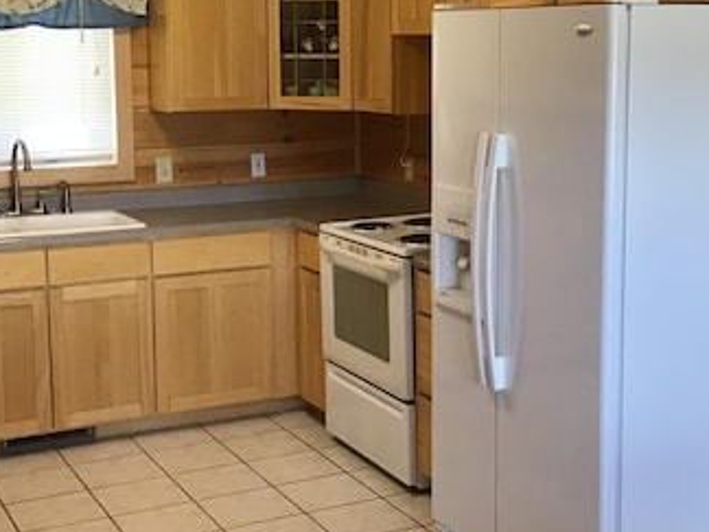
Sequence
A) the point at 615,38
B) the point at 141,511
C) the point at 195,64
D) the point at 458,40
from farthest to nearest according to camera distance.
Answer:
1. the point at 195,64
2. the point at 141,511
3. the point at 458,40
4. the point at 615,38

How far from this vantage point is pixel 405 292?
4.17 m

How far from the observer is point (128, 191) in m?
5.35

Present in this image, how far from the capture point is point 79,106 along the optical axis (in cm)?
526

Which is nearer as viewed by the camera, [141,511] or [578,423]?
[578,423]

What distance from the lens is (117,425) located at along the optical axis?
5009 mm

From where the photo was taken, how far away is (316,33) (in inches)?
204

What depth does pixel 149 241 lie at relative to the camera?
4.86m

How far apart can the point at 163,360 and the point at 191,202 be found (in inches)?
32.8

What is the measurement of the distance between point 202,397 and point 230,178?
105 cm

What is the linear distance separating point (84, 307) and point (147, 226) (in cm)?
40

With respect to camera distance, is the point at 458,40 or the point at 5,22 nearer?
the point at 458,40

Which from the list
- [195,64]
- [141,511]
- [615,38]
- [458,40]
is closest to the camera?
[615,38]

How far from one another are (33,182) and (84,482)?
1.35m

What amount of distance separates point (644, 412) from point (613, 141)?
0.68 metres

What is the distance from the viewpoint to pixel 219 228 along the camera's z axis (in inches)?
196

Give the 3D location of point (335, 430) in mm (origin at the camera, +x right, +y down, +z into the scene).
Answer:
(-71, 638, 4810)

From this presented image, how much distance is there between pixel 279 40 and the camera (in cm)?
522

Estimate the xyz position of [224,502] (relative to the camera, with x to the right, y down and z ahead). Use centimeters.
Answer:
(-45, 82, 431)

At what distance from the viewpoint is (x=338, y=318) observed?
4676mm

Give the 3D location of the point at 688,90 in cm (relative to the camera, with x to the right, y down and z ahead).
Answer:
(80, -42, 288)

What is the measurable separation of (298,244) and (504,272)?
1.98m

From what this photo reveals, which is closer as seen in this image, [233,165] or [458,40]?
[458,40]
